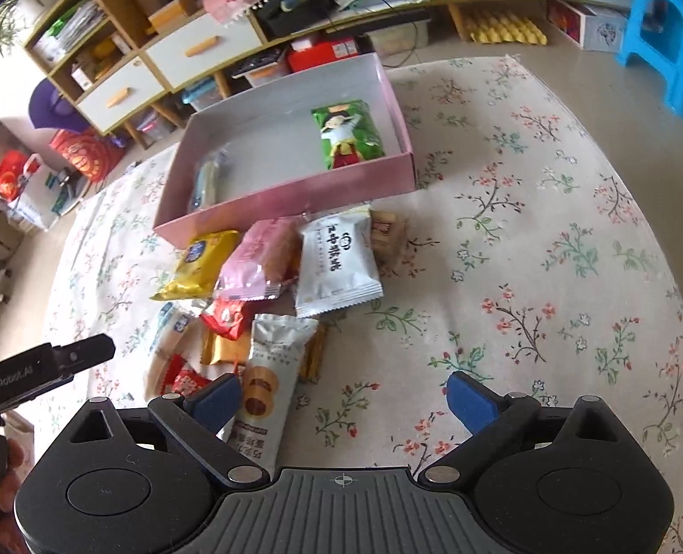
In this photo, of the surface at (108,295) and the surface at (167,425), the more distant one is the surface at (108,295).
The camera sees the surface at (229,98) at a depth of 37 cm.
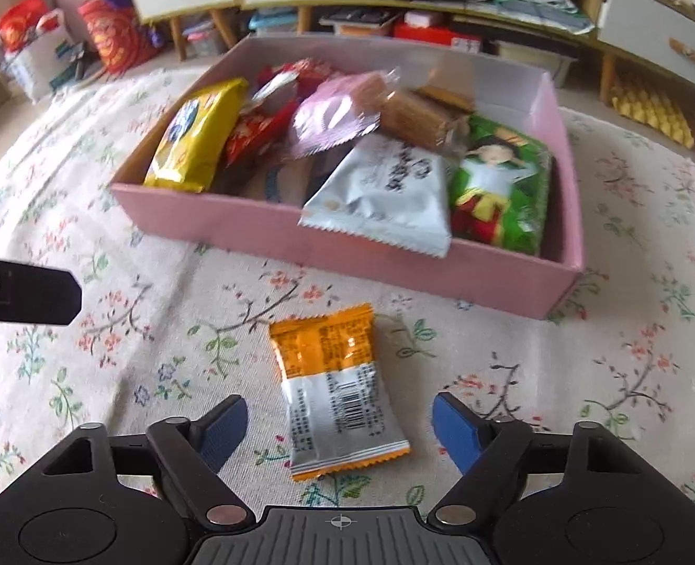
In this photo, of the surface at (448,31) and the surface at (302,86), the more distant one is the surface at (448,31).
The camera sees the surface at (83,106) at a depth of 35 cm.
